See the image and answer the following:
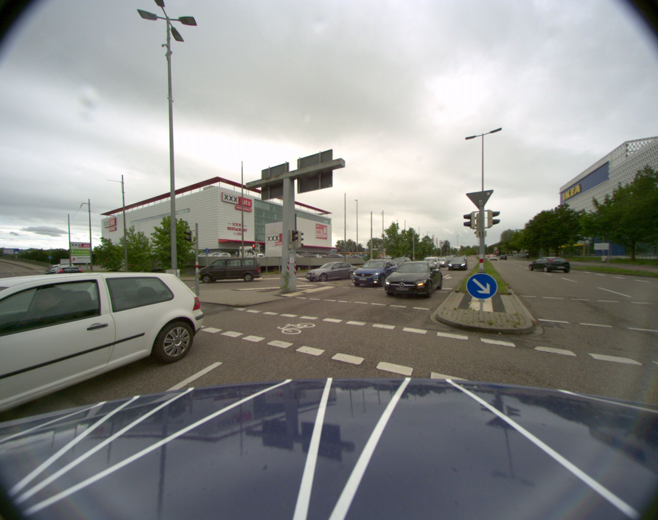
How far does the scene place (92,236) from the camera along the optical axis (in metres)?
35.6

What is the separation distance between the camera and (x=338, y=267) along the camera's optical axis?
18.4 metres

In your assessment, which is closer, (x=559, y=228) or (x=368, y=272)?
(x=368, y=272)

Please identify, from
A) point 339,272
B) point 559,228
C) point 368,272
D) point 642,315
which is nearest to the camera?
point 642,315

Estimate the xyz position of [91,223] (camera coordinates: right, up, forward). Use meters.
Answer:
(-36.78, 6.03, 35.55)

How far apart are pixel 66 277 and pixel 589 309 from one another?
3496 cm

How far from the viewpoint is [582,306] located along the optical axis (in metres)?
7.73

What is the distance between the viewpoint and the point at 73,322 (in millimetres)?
2827

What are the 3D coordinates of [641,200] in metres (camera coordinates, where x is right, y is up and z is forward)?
(45.05, 8.97, 33.41)

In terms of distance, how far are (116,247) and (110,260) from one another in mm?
11648

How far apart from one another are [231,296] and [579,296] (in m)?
15.1

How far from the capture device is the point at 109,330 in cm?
287

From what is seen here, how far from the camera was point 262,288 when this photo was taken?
14.5 metres

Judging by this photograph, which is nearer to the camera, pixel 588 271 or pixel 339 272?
pixel 339 272

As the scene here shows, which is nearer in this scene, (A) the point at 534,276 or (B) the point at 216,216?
(A) the point at 534,276

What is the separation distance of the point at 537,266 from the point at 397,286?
2246 centimetres

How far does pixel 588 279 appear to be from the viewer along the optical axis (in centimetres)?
1559

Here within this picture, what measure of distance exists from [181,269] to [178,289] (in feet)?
107

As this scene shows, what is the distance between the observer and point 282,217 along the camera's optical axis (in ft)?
37.4

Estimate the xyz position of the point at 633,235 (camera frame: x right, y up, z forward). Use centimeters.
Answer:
(5061, 451, 3854)

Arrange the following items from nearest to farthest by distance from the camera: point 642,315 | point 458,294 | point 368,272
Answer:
point 642,315
point 458,294
point 368,272

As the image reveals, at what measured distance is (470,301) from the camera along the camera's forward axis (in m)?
5.33

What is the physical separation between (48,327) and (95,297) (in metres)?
0.48
